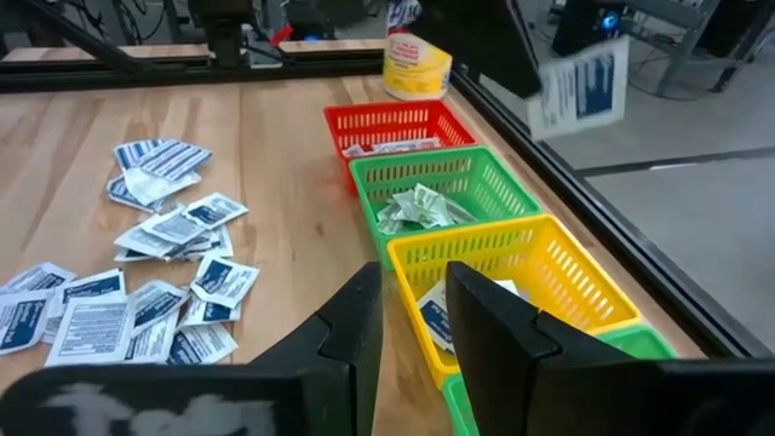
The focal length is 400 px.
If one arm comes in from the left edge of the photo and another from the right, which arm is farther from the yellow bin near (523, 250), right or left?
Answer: left
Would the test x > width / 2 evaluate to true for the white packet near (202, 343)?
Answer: no
